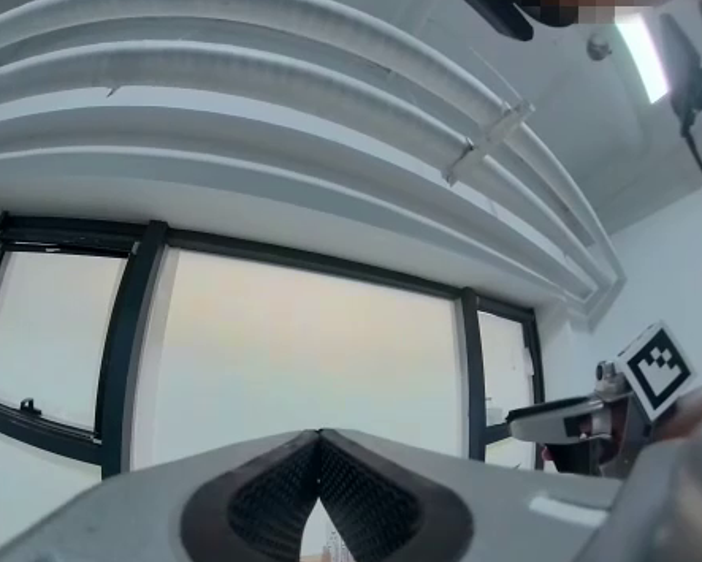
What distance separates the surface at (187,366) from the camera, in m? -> 0.715 metres
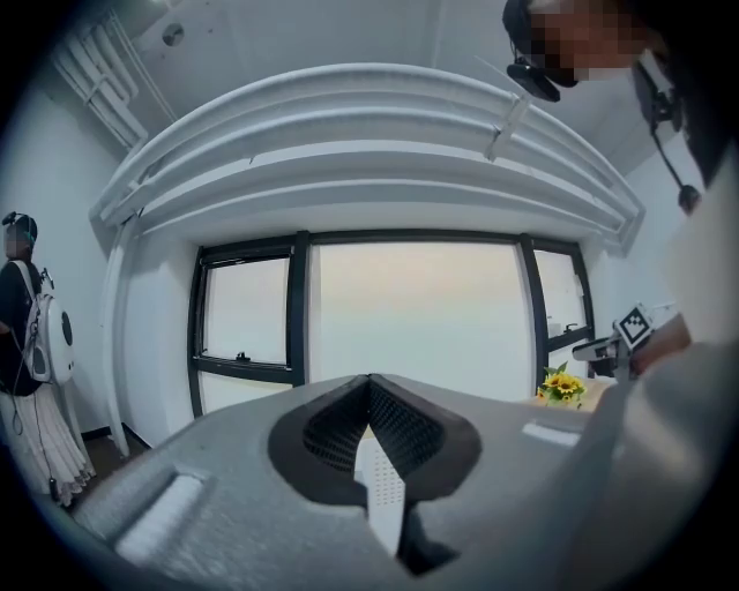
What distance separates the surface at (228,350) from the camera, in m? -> 0.983 metres
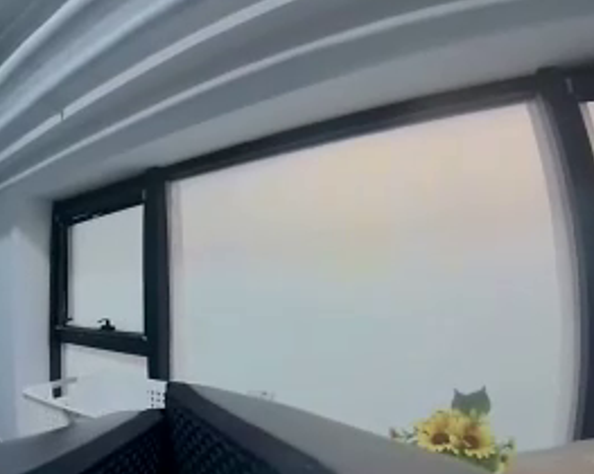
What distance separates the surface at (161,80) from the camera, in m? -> 1.206 metres
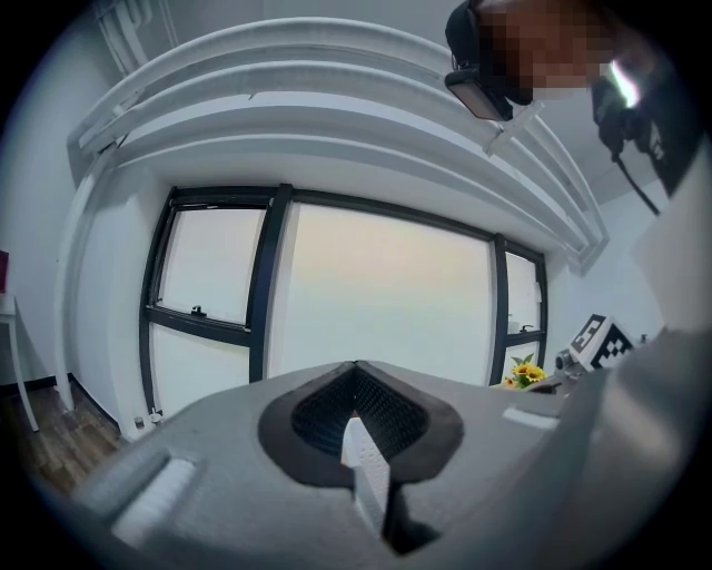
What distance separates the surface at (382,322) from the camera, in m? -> 0.962 metres
